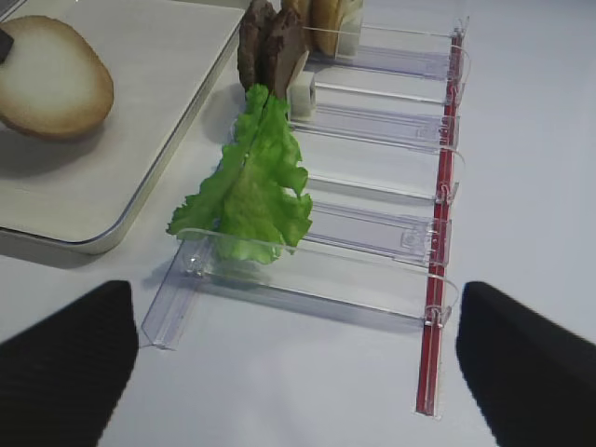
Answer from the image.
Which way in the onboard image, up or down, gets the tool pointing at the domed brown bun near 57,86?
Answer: Nudge it up.
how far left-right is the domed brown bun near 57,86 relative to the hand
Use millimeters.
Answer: 181 mm to the left, more or less.
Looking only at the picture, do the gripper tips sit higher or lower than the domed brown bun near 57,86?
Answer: The gripper tips are lower in the picture.
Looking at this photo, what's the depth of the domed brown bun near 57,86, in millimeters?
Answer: Close to 345 mm.
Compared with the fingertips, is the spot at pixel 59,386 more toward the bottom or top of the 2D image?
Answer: The spot at pixel 59,386 is nearer the bottom of the 2D image than the fingertips.
